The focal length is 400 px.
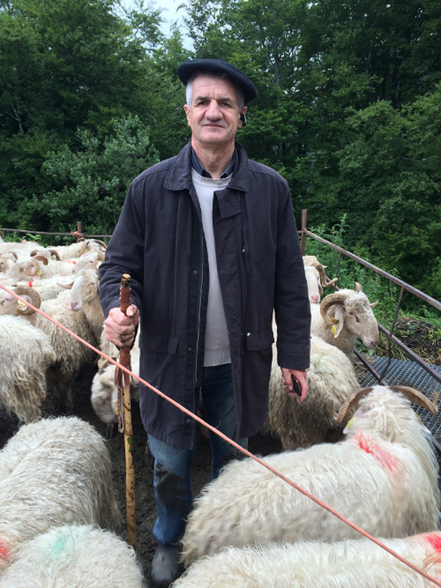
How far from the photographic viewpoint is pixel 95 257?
17.5ft

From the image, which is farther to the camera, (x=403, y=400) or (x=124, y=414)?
(x=403, y=400)

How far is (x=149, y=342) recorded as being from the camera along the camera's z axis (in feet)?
5.82

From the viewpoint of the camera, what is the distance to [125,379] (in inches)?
69.1

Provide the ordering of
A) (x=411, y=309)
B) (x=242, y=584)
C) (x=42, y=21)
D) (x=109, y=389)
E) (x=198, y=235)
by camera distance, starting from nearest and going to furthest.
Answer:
(x=242, y=584), (x=198, y=235), (x=109, y=389), (x=411, y=309), (x=42, y=21)

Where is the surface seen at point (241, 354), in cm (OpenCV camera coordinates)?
(9, 27, 178)

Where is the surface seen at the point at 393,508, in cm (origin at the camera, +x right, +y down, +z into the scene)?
(79, 98, 184)

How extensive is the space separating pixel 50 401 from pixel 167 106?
16.0 m

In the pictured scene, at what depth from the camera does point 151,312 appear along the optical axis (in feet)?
5.78

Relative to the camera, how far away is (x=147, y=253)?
1.73 m

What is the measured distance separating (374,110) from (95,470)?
13.5m

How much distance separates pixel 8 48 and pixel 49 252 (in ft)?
35.4

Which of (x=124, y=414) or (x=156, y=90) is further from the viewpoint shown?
(x=156, y=90)

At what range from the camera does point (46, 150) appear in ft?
46.2

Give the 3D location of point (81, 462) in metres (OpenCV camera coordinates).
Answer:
(-0.74, 0.90, 2.16)

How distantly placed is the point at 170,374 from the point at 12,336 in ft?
7.28

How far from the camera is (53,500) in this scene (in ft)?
6.20

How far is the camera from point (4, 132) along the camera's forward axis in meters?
14.9

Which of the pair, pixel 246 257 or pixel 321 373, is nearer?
pixel 246 257

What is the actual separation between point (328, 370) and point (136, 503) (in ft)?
5.49

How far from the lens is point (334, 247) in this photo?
190 inches

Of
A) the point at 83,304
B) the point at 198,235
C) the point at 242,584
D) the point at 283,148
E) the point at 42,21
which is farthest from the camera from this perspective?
the point at 283,148

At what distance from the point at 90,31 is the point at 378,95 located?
11455 millimetres
